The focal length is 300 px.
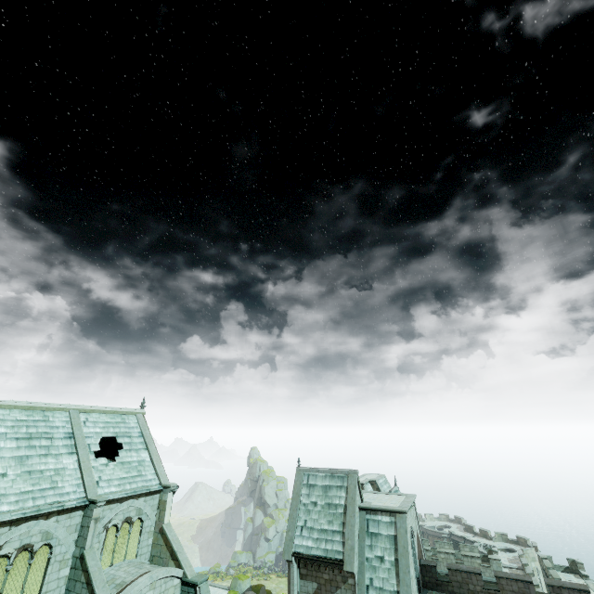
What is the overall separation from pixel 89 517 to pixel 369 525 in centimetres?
1929

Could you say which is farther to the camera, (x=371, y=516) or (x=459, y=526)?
(x=459, y=526)

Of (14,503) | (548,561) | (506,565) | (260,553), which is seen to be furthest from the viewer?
(260,553)

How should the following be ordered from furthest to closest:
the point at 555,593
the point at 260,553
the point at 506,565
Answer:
1. the point at 260,553
2. the point at 506,565
3. the point at 555,593

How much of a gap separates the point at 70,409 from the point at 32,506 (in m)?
7.56

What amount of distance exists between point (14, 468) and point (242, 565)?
244 ft

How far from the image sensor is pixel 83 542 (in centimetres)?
1784

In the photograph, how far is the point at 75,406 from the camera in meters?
23.5

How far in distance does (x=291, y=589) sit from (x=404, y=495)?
39.8 ft

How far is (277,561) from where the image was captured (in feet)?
240

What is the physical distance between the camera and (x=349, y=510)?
74.4 feet

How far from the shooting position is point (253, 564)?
70.5 meters

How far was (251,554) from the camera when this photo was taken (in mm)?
73562

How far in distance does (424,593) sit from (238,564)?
6673 cm

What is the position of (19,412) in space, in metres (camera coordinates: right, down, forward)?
(-18.87, 7.87, 20.23)

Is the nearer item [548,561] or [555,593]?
[555,593]

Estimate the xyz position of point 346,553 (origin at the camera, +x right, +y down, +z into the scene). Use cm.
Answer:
(348, 1798, 2081)

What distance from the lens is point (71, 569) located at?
1748 centimetres

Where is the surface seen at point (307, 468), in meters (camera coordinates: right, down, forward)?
(0.94, 15.12, 26.22)

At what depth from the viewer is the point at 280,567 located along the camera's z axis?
2788 inches

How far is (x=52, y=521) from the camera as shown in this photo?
17250mm

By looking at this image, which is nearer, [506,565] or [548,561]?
[548,561]

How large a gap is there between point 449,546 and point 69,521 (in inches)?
1778
